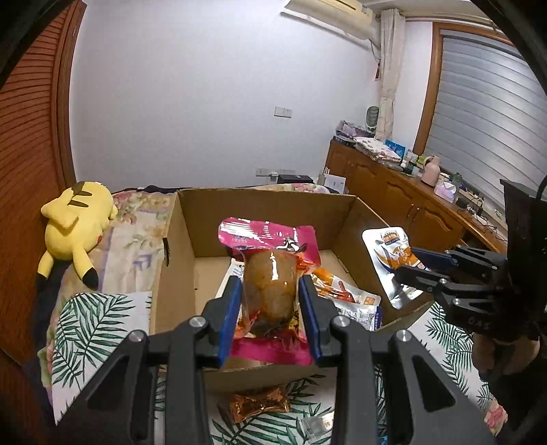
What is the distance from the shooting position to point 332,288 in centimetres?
29.3

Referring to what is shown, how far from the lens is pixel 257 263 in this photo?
0.401 ft

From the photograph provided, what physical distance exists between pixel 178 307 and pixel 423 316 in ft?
1.340

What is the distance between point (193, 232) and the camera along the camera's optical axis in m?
0.314

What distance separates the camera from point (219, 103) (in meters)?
1.497

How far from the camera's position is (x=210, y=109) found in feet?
4.926

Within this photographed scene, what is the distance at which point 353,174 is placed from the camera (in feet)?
5.985

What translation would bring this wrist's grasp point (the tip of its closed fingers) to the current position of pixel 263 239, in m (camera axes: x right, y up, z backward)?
(-0.006, 0.026, -0.018)

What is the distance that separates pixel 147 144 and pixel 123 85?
1.958 feet

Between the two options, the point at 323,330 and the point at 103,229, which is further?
the point at 103,229

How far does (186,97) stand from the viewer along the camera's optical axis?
136.0 cm

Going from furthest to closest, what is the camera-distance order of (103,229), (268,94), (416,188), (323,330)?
(268,94)
(416,188)
(103,229)
(323,330)

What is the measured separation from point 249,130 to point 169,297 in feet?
6.022

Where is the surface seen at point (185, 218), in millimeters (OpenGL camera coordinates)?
(-129, 13, -298)

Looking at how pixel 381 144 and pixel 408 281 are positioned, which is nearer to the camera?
pixel 408 281

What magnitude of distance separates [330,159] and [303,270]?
2.204m

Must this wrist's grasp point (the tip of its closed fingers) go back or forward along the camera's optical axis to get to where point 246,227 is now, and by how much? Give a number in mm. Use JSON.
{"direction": "forward", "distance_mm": 23}

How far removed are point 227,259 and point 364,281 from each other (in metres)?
0.243

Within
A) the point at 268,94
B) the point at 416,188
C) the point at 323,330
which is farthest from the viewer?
the point at 268,94

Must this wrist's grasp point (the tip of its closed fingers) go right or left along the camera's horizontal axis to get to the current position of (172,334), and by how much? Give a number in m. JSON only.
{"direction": "left", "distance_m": 0.039}

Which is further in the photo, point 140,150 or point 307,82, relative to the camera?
point 307,82

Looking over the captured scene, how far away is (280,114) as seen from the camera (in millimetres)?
1740

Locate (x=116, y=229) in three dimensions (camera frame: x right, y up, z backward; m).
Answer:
(-0.649, -0.011, -0.703)

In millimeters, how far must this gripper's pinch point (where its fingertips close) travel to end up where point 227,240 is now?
39

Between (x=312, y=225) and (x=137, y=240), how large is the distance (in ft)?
2.291

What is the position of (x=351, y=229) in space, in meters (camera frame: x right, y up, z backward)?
(0.149, -0.004, -0.374)

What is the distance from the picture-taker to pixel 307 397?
18.2 centimetres
